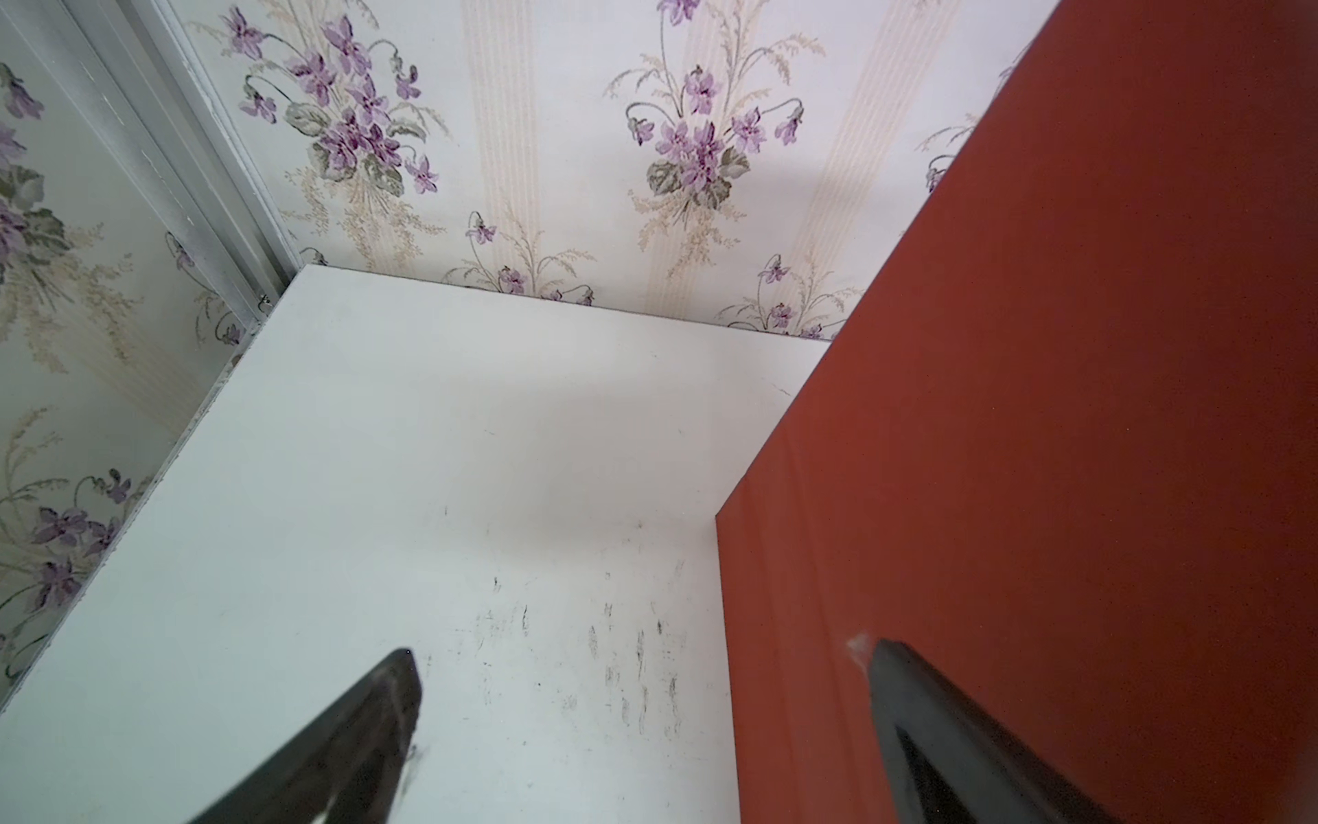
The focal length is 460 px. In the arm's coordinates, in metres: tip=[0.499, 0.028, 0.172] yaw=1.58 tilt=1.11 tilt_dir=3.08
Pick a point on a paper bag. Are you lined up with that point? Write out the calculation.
Paper bag: pixel (1069, 428)
Going straight down, the gripper lands at: (607, 727)
Error right in the picture ≈ 0.071 m
Error up in the picture ≈ 0.031 m
Picture right, in the arm's axes = (cos(yaw), sin(yaw)) = (cos(1.58), sin(1.58)) = (-0.009, 1.000)
Picture up, in the arm's axes = (-sin(yaw), cos(yaw)) = (-1.000, -0.009)
Move = error right × picture right + error up × picture up = 0.071 × (-0.009, 1.000) + 0.031 × (-1.000, -0.009) = (-0.032, 0.071) m
Target = tip + move = (0.499, 0.028) + (-0.032, 0.071) = (0.467, 0.099) m
Length of the move = √((-0.032)² + 0.071²) = 0.078 m
Lined up (within 0.02 m)? 0.078 ≥ 0.02, so no
